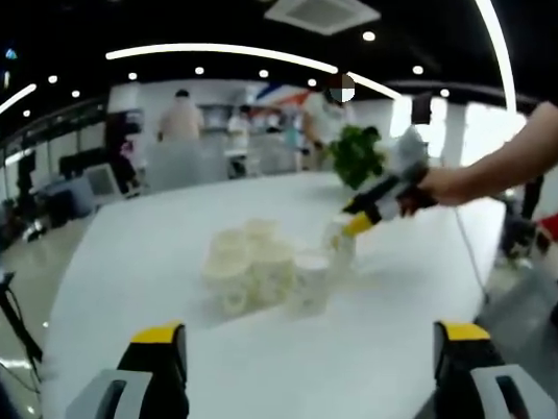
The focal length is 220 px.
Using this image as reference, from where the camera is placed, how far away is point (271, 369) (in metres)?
0.216

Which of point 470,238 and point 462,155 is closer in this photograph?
point 470,238

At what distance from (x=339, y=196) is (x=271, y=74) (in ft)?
17.859

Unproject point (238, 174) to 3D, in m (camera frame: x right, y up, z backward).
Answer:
(-0.555, 0.477, -2.970)

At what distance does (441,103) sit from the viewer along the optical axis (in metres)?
3.933

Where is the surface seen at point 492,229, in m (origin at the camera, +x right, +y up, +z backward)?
(0.899, -0.058, -0.611)

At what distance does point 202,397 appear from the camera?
0.563 ft

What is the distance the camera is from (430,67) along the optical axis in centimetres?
301.3

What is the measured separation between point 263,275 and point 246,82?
572.4 cm

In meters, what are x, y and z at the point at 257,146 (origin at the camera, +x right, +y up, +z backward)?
(-0.293, 0.821, -2.809)

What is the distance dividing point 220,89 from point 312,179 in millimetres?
4702

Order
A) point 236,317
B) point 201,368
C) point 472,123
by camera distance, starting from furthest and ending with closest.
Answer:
point 472,123 → point 236,317 → point 201,368

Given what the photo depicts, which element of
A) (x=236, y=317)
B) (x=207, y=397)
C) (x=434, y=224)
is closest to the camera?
(x=207, y=397)

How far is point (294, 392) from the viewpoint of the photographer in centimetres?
18.4

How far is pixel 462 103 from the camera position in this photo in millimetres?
3456

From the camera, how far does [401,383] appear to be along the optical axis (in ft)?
0.569

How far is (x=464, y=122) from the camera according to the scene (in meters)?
3.536

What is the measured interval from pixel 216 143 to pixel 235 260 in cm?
103.2

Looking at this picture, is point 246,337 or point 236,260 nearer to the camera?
point 246,337

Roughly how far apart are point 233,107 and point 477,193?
550.8 centimetres

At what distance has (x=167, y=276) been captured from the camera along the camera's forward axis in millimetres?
390

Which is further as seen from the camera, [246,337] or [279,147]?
[279,147]

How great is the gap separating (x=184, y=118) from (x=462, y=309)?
102.98 inches
